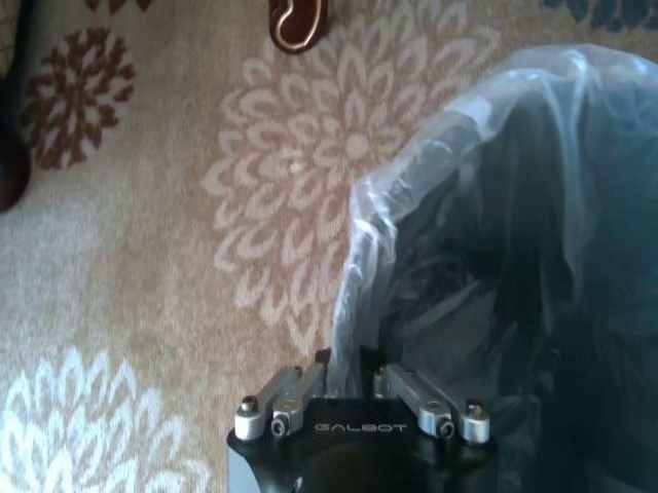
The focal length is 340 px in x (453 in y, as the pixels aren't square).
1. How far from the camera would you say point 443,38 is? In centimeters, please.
Approx. 50.9 centimeters.
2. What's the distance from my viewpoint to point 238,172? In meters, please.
Approx. 0.530 meters.
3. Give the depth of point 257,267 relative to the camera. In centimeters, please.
Approx. 49.8 centimeters.
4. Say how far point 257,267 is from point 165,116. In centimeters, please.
Approx. 27.7 centimeters.
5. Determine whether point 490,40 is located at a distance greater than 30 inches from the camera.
No.
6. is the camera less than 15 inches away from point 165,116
No.
